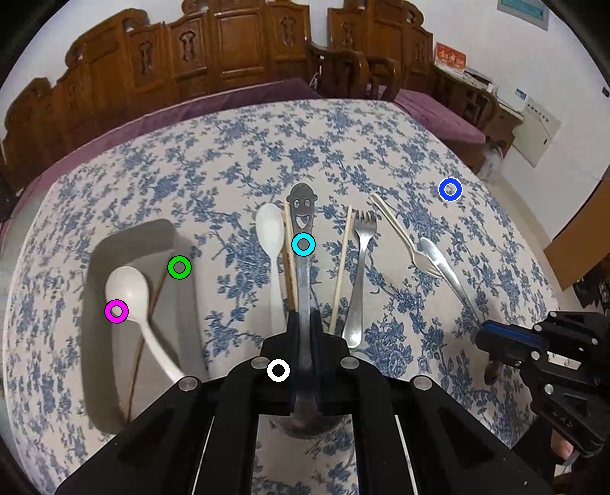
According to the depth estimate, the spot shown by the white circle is 7.8 cm from the camera.
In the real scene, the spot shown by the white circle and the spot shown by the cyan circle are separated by 8.5 cm, point to point.
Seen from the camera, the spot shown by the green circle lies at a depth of 20.2 cm.
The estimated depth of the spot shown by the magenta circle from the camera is 18.8 cm.
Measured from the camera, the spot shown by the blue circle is 34.7 cm away.
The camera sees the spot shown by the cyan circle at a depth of 14.7 cm.
